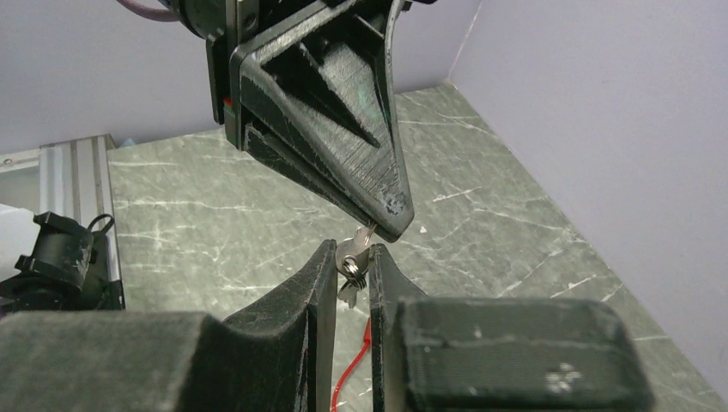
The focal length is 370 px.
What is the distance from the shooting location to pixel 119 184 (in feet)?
1.91

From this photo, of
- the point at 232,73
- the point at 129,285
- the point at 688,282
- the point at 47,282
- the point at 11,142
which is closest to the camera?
the point at 232,73

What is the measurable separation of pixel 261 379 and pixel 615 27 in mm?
670

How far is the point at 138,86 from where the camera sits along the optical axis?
585mm

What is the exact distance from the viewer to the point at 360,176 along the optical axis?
143 mm

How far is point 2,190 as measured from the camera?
544mm

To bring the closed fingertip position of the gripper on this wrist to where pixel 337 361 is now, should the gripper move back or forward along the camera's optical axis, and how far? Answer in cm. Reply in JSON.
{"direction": "forward", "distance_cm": 32.7}

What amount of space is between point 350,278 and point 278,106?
0.219 feet

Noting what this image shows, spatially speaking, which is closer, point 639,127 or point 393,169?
point 393,169

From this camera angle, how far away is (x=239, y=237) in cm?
55.8

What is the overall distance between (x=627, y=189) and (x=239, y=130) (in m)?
0.61

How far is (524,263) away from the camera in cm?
60.6

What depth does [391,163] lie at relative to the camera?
15.2 centimetres

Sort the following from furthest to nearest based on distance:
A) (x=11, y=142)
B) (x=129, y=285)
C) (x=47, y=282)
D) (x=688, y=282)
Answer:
(x=11, y=142) → (x=688, y=282) → (x=129, y=285) → (x=47, y=282)

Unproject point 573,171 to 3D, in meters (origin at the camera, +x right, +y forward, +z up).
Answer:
(0.355, 0.651, 0.058)

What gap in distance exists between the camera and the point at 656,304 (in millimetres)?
574

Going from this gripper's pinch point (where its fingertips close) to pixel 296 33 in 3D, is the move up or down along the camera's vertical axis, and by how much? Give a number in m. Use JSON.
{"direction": "up", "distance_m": 0.083}

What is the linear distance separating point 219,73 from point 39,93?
584 millimetres

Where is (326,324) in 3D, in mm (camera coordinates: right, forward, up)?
(-12, 99, -32)

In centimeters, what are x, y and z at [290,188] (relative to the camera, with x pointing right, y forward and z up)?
(-13.4, 62.3, 2.7)

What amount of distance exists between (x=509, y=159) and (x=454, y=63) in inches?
10.92

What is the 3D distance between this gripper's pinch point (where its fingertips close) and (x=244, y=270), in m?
0.42

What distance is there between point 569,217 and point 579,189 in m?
0.06

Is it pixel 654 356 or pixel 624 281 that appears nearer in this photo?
pixel 654 356

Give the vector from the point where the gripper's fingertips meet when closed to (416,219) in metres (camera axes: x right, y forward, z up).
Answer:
(0.083, 0.475, -0.006)

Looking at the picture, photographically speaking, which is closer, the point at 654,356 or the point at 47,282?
the point at 47,282

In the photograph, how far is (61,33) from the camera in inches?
19.20
